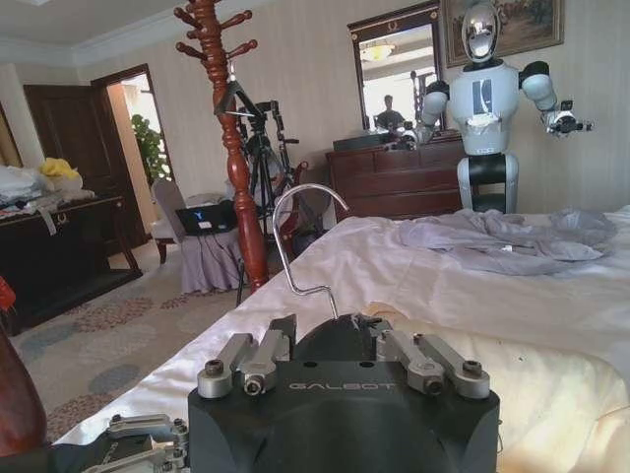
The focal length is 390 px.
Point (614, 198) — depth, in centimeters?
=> 292.7 centimeters
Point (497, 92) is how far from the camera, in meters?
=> 1.640 meters
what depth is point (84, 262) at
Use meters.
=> 3.563 meters
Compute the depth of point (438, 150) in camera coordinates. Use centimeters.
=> 289.5 centimeters
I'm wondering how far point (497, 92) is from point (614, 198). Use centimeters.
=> 202.1 centimeters
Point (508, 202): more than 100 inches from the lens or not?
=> No
